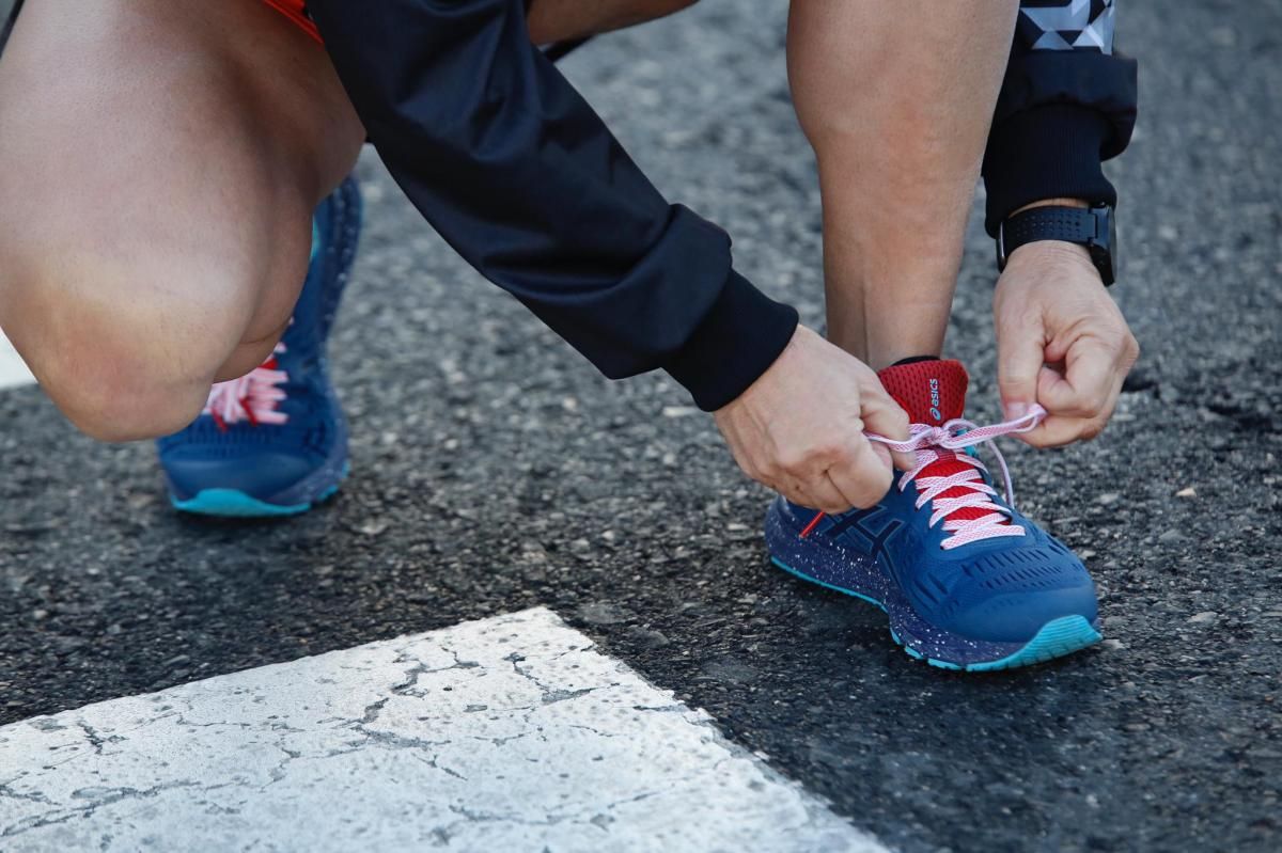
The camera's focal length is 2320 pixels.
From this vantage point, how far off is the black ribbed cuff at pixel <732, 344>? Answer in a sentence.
The black ribbed cuff at pixel <732, 344> lies at roughly 119 cm from the camera.
